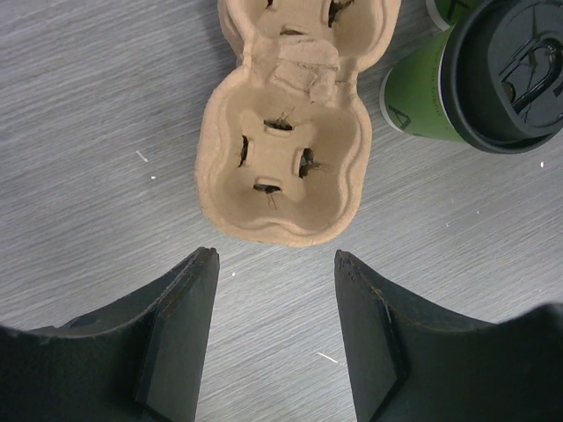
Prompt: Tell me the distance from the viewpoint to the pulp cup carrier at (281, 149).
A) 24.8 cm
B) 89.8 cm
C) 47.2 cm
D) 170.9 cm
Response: A) 24.8 cm

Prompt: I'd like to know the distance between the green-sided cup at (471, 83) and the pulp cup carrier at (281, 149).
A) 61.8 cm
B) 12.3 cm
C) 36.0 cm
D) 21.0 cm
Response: B) 12.3 cm

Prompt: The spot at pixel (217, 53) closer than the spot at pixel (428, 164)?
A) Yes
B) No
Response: A) Yes

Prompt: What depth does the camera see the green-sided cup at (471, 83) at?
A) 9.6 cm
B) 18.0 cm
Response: B) 18.0 cm

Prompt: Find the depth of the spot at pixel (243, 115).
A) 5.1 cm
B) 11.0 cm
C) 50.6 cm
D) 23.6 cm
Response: D) 23.6 cm

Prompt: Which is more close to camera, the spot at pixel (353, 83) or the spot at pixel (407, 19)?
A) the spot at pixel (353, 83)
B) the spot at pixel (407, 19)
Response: A) the spot at pixel (353, 83)

